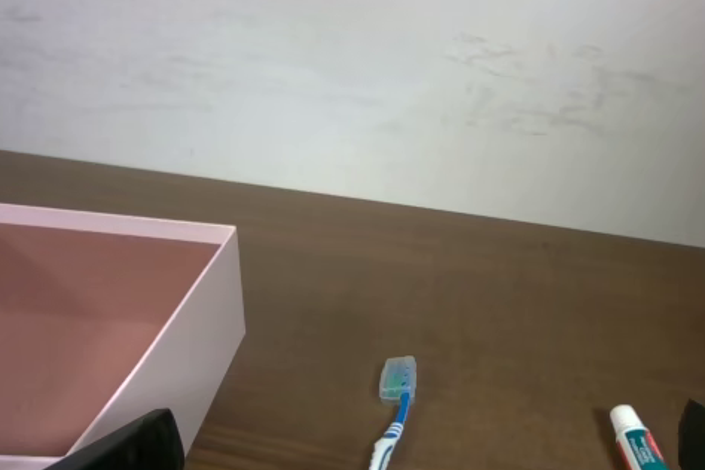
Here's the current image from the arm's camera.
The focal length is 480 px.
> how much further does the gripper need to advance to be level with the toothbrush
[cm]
roughly 19.9cm
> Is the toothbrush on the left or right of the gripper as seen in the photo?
left
